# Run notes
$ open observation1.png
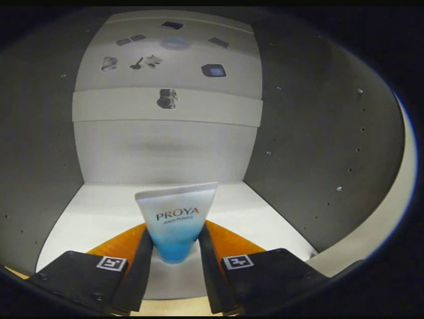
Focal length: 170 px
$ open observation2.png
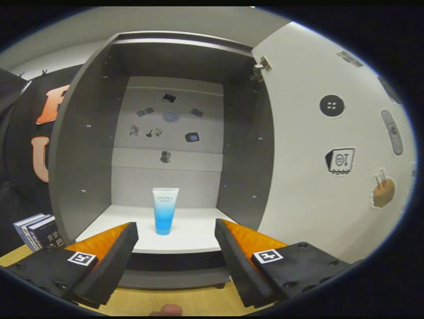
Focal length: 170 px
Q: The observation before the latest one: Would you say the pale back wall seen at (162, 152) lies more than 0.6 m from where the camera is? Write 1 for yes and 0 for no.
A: 0
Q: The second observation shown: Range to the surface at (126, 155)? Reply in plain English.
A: It's about 0.508 m away.
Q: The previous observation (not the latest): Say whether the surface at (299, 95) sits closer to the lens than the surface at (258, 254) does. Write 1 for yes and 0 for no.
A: 0
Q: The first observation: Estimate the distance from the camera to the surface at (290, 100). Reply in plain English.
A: Close to 0.239 m.
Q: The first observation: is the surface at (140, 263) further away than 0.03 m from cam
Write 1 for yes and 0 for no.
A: 1
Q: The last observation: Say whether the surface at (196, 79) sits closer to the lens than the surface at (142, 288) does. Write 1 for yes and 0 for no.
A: 0
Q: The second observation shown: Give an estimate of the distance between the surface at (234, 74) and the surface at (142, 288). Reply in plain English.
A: About 0.867 m apart.
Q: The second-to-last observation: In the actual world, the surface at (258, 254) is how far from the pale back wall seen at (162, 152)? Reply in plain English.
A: My estimate is 0.257 m.
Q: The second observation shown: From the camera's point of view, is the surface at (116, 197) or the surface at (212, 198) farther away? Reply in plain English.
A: The surface at (212, 198), by depth.
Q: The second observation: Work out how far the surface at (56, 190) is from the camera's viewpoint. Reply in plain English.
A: 0.168 m.
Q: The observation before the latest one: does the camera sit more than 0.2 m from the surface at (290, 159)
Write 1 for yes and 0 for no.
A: 1
